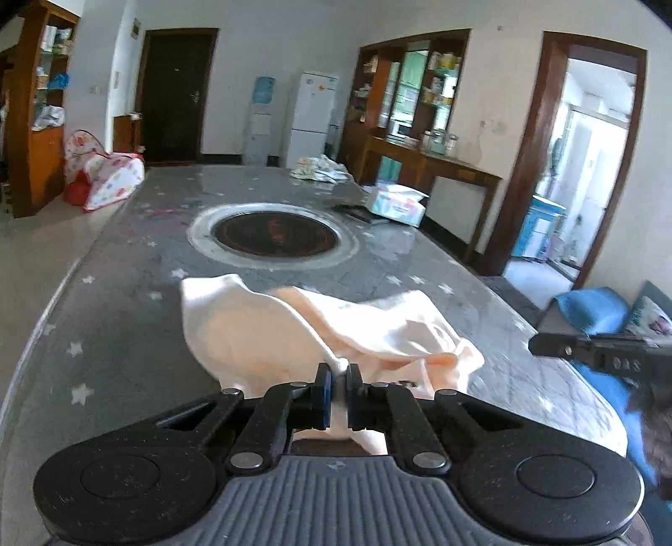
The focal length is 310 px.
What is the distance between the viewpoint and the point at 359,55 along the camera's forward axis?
3.58 m

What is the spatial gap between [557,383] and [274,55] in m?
4.62

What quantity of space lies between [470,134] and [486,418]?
8.976 ft

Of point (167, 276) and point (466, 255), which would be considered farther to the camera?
point (466, 255)

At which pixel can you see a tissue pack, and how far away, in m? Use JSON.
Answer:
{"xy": [397, 204], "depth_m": 0.698}

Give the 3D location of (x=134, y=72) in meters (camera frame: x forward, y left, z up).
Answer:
(2.617, 2.662, 2.915)

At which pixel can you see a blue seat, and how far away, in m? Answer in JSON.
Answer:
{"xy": [596, 311], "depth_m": 0.884}

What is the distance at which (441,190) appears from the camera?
2622 millimetres

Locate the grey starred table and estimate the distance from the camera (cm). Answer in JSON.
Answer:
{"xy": [125, 318], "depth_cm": 29.4}

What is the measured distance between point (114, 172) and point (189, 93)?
6.720ft

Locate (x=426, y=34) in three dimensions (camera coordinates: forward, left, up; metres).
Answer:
(2.364, -0.941, 2.788)

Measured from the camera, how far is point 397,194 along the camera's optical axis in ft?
2.27

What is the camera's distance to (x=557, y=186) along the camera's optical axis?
3015 millimetres

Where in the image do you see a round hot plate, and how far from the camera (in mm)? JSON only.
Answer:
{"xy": [273, 233], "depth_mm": 561}

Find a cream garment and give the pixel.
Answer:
[293, 331]

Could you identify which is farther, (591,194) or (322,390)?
(591,194)

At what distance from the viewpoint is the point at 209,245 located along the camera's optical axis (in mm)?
477

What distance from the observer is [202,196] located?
0.68 meters

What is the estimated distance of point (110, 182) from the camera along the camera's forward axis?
2.05m

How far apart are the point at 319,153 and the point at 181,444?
4.36 metres

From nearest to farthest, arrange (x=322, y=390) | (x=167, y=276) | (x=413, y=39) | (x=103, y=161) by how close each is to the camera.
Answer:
(x=322, y=390) → (x=167, y=276) → (x=103, y=161) → (x=413, y=39)

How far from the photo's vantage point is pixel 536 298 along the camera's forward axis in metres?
2.20
